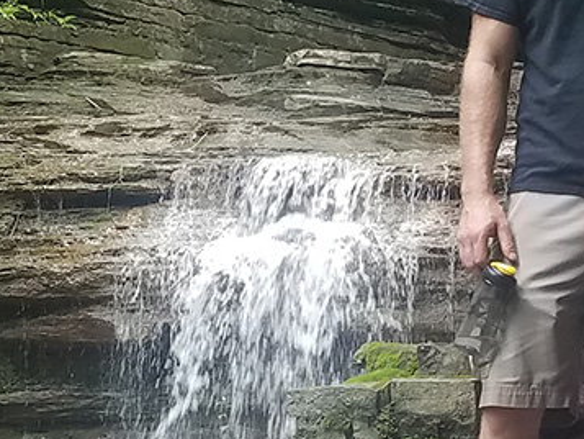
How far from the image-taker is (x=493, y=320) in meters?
2.72

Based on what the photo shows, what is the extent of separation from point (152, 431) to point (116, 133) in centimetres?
200

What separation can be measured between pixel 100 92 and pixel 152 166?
172 cm

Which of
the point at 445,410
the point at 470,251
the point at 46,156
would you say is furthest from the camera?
the point at 46,156

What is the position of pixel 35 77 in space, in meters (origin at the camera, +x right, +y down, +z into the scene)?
(-1.81, -1.00, 9.18)

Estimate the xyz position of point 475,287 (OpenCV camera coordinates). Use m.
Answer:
(0.39, 0.14, 2.73)

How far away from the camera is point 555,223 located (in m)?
2.71

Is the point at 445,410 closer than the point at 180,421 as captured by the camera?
Yes

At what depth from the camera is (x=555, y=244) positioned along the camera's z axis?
270 centimetres

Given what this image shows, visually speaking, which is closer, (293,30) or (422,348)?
(422,348)

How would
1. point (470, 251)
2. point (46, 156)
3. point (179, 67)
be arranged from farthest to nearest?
point (179, 67), point (46, 156), point (470, 251)

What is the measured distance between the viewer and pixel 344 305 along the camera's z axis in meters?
6.31

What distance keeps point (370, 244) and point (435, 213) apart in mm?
386

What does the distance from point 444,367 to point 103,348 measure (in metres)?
3.19

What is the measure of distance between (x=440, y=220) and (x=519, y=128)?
11.8ft

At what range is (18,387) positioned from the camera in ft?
22.5

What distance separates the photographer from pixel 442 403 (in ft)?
12.0

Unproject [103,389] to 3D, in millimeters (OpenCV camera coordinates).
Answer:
(-985, 889, 6816)

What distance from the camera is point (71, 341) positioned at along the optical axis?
6.70m

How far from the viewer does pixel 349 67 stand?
906cm

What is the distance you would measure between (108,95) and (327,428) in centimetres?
532

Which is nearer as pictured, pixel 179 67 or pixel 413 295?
pixel 413 295

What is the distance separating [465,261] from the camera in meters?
2.68
